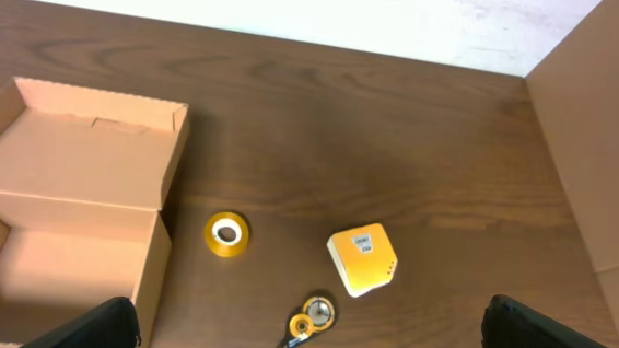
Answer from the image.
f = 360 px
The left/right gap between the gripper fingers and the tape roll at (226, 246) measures ten centimetres to the left.
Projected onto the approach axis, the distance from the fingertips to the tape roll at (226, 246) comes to thirty centimetres.
